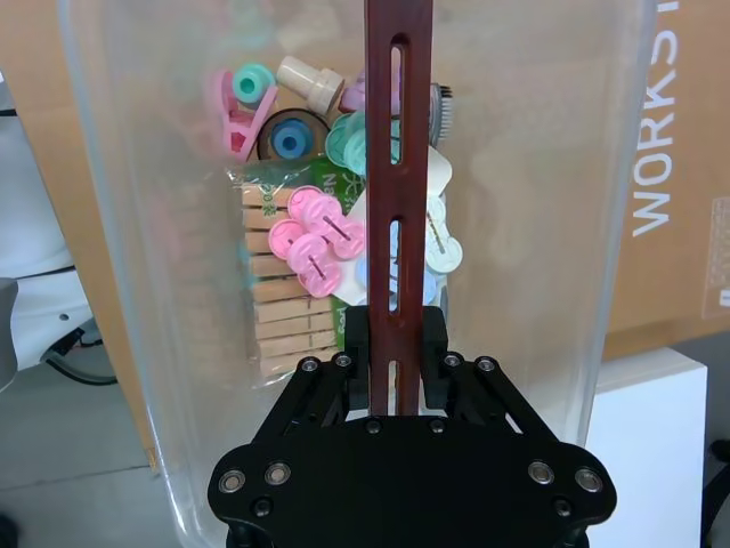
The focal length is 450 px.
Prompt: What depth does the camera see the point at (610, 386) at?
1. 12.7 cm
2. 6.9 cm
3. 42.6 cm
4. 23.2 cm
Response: 3.

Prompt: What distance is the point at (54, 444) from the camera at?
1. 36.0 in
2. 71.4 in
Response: 1.

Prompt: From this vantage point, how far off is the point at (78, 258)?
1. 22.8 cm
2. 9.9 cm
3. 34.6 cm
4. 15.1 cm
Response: 3.

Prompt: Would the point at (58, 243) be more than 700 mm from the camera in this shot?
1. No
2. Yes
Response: 1.

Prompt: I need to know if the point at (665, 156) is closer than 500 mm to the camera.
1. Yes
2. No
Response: 1.

